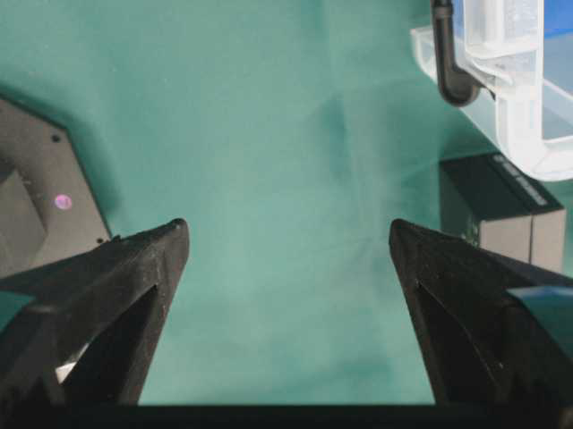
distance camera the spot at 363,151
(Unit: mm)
Approximately 402 millimetres.
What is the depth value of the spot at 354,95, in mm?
Roughly 382 millimetres from the viewpoint.
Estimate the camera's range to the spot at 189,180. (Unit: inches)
Depth: 16.0 inches.
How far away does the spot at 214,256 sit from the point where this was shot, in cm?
Depth: 43.7 centimetres.
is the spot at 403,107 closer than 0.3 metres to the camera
no
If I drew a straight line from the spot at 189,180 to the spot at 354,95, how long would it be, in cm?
Estimated: 12.9 centimetres.
